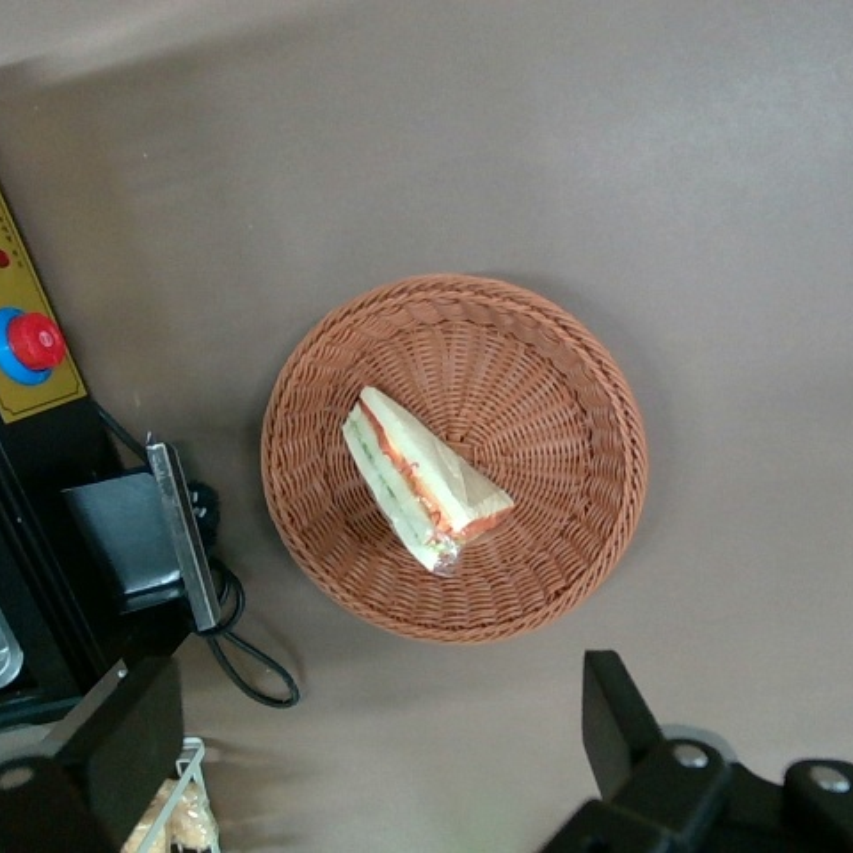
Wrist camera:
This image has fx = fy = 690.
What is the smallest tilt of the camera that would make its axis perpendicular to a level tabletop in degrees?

17

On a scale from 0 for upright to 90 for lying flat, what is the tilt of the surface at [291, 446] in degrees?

31

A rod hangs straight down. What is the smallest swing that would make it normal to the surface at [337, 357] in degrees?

58

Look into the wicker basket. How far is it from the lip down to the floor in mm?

42

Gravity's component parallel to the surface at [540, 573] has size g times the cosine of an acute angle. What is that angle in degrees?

38

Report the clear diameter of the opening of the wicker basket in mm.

274

